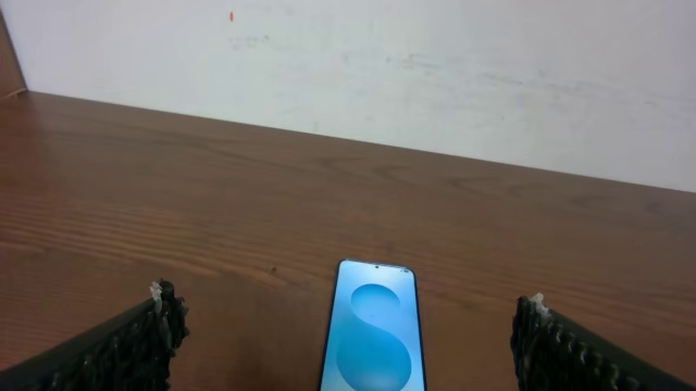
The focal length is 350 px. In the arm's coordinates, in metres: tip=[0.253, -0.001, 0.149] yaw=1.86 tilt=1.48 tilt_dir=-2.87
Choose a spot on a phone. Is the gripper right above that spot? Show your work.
Phone: at (373, 351)
Spot straight below the gripper: below the picture
Offset right in the picture ≈ 0.040 m
Offset up in the picture ≈ 0.102 m
Picture right, in the arm's axes = (cos(yaw), sin(yaw)) = (cos(1.86), sin(1.86)) = (-0.285, 0.958)
Picture up, in the arm's axes = (-sin(yaw), cos(yaw)) = (-0.958, -0.285)
Move = offset right · picture right + offset up · picture up = 0.040 · (-0.285, 0.958) + 0.102 · (-0.958, -0.285) = (-0.109, 0.009) m
Goal = tip + move = (0.253, -0.001) + (-0.109, 0.009) = (0.144, 0.008) m
Length of the move = √((-0.109)² + 0.009²) = 0.109 m
Lined up (within 0.02 m)? 0.109 ≥ 0.02, so no
